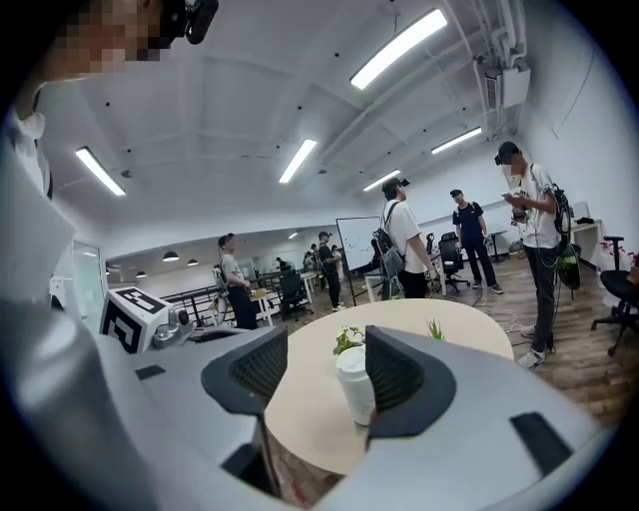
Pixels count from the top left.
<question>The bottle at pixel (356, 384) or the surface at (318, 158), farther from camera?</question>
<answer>the surface at (318, 158)</answer>
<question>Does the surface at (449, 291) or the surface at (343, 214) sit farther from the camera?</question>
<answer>the surface at (343, 214)</answer>
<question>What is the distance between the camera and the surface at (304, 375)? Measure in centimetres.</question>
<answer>around 44 cm</answer>
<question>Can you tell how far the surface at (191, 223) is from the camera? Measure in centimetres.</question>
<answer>around 251 cm</answer>
